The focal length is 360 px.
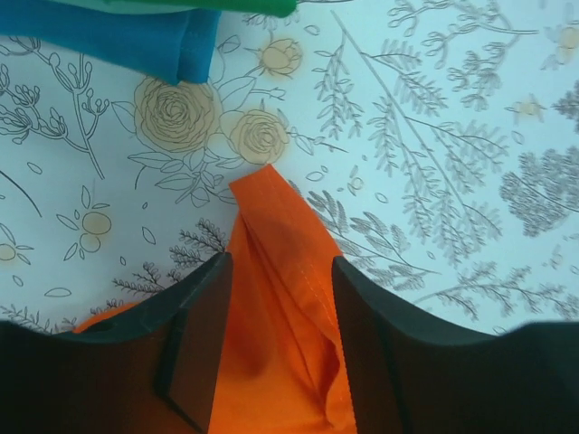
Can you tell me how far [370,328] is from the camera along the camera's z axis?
8.2 cm

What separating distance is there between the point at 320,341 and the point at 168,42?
15.6 centimetres

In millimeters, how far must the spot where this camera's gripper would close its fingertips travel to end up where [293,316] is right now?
45

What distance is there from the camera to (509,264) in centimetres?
21.6

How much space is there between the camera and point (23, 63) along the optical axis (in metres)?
0.15

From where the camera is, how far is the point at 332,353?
0.618ft

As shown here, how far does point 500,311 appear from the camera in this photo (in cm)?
22.1

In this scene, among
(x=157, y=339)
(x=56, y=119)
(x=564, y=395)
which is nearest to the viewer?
(x=564, y=395)

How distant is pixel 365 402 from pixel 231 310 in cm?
10.0

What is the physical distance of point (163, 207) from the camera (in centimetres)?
17.2

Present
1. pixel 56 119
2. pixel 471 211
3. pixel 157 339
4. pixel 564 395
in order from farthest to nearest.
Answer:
pixel 471 211, pixel 56 119, pixel 157 339, pixel 564 395

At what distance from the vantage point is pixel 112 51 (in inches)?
5.62

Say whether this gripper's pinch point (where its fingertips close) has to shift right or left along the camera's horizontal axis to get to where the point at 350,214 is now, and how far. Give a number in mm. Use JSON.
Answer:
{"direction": "right", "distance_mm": 38}

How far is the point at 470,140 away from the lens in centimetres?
19.6

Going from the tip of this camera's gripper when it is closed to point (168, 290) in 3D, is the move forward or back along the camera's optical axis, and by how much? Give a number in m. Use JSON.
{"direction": "back", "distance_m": 0.048}

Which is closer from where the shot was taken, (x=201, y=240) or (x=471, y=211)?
(x=201, y=240)

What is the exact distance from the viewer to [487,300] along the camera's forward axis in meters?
0.22

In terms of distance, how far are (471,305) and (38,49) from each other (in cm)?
26.2

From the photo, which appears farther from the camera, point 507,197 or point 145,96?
point 507,197

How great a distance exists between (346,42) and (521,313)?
197 millimetres

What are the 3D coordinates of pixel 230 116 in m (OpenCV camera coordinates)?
(-0.025, -0.050, 0.170)

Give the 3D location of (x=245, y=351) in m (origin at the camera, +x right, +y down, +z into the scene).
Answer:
(-0.018, 0.065, 0.175)

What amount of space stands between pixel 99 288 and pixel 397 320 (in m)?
0.15

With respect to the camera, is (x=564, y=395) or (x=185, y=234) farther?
(x=185, y=234)

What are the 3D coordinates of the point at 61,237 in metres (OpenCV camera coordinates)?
(-0.104, 0.008, 0.165)

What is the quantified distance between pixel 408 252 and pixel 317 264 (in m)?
0.06

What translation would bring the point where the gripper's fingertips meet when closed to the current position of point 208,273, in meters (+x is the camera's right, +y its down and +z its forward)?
(-0.023, 0.000, -0.032)
